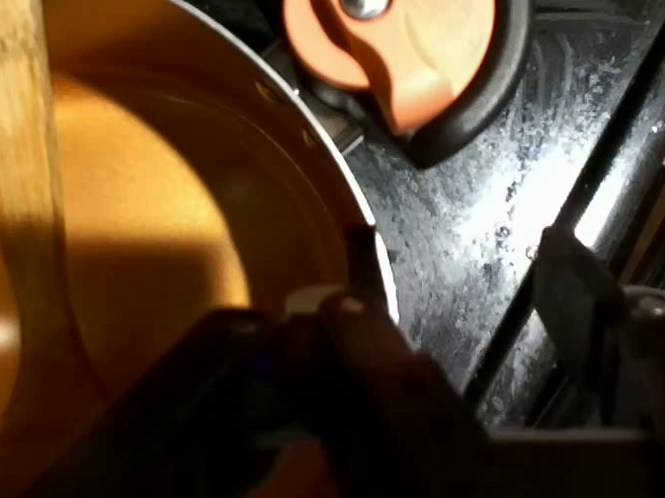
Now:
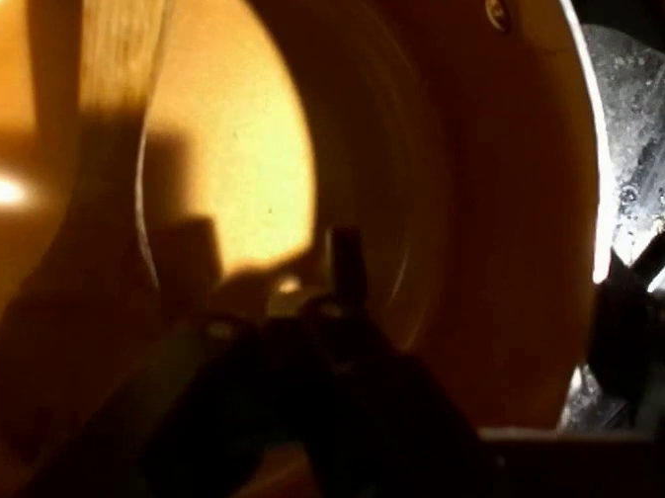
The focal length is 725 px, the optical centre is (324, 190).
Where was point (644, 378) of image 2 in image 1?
on the gripper
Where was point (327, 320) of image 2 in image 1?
on the gripper
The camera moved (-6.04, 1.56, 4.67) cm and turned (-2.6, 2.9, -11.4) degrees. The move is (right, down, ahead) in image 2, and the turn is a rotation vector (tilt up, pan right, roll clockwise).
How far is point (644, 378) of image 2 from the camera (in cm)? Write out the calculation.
In image 1: it moves with the camera, so can't triangulate
Depth by eye ≈ 11.1 cm
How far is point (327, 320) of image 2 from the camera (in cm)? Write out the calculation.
In image 1: it moves with the camera, so can't triangulate
Depth by eye ≈ 12.2 cm
